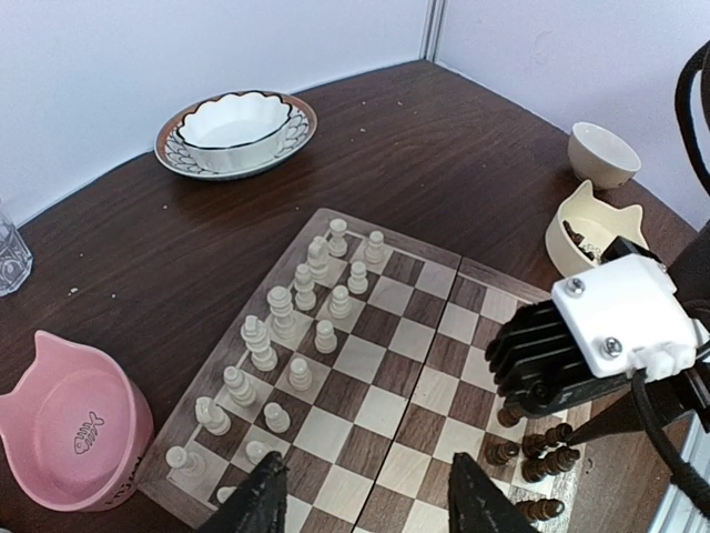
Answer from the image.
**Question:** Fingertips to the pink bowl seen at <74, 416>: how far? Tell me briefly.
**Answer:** 27.1 centimeters from the fingertips.

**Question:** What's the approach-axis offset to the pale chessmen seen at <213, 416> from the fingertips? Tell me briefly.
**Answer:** Something like 8.4 centimeters.

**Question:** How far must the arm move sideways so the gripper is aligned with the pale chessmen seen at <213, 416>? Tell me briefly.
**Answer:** I'd say 9.3 centimeters to the left.

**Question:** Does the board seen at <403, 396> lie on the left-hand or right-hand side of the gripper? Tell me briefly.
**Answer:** Right, I think.

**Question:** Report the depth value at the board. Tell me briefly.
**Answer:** It's 24.8 centimeters away.

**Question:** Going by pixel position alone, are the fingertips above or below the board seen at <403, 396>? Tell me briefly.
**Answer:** In the shot, the fingertips are below the board seen at <403, 396>.

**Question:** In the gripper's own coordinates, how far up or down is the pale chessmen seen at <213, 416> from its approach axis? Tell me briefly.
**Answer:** Shift 7.1 centimeters down.

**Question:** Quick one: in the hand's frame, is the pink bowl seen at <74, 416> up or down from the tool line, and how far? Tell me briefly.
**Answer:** It's 10.5 centimeters down in the gripper's frame.

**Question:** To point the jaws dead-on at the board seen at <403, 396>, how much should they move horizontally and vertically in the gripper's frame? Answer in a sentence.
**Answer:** It's 2.4 centimeters to the right and 9.0 centimeters down in the gripper's frame.

